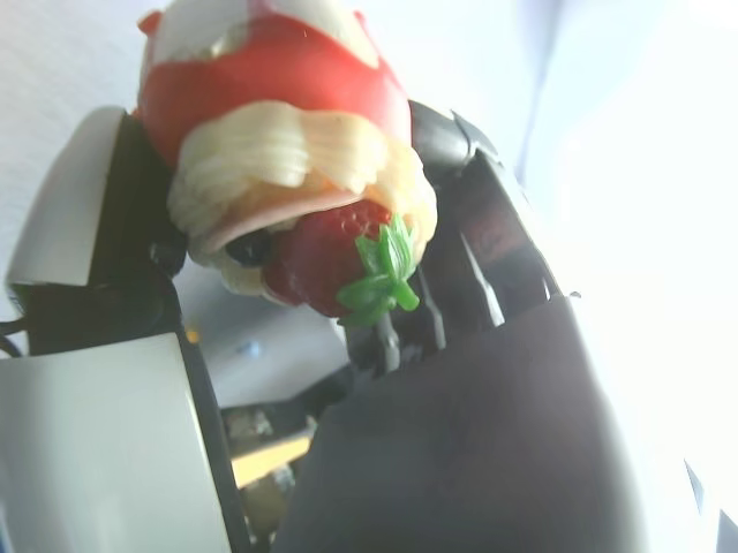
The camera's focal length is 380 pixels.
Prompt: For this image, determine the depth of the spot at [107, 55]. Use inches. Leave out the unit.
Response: 5.9

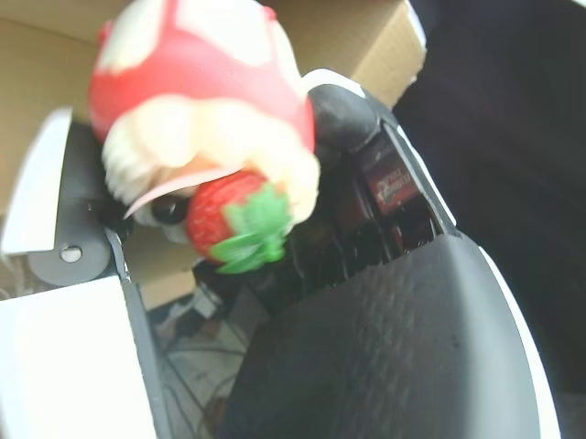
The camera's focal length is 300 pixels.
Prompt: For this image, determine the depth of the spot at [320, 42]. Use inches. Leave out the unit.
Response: 7.8

